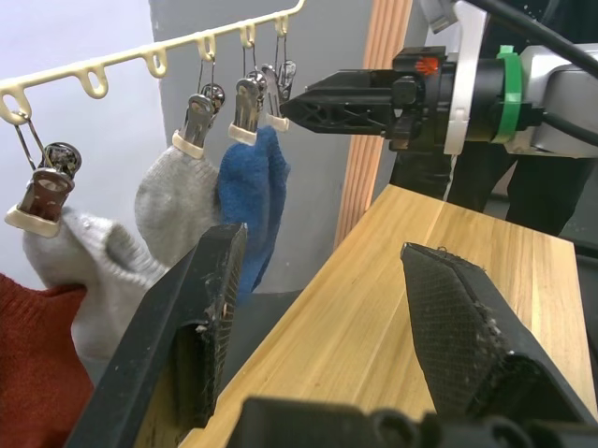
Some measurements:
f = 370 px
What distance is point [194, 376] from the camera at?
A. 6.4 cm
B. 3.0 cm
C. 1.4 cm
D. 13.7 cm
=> A
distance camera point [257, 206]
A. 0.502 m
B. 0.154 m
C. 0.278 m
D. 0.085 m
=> C
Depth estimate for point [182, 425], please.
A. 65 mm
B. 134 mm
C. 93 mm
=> A
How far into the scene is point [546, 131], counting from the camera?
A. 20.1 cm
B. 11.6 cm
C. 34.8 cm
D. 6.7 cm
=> A
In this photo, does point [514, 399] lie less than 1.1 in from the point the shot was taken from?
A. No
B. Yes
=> A
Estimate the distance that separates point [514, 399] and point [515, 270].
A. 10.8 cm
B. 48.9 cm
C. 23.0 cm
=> B
